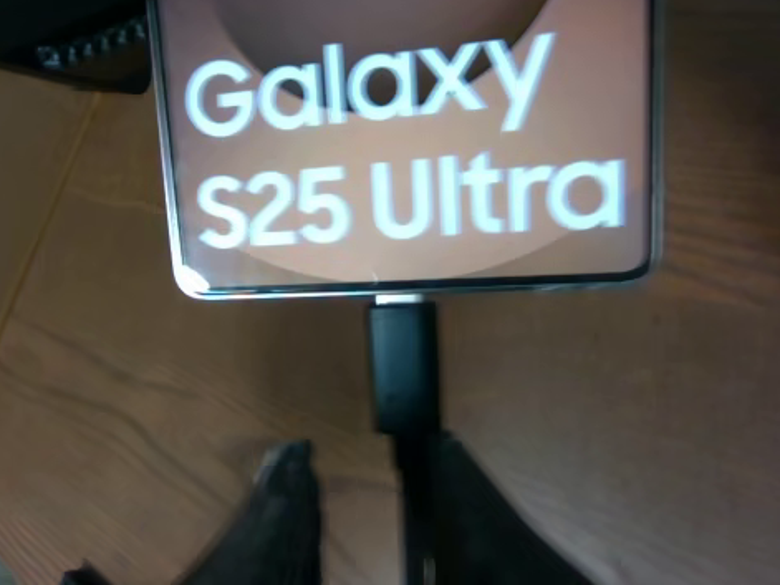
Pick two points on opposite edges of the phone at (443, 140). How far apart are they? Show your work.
Physical span ≈ 7.5 cm
Edge pixels: (162, 143), (659, 139)
Apparent span = sqrt((659 - 162)^2 + (143 - 139)^2) = 497 px
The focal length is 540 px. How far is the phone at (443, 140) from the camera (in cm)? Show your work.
Distance = focal length * physical span / apparent span = 540 * 7.5 / 497 = 8.1 cm
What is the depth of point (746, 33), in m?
0.37
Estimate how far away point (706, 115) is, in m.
0.37
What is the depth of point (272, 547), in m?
0.07
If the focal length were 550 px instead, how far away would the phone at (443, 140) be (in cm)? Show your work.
Distance = focal length * physical span / apparent span = 550 * 7.5 / 497 = 8.3 cm
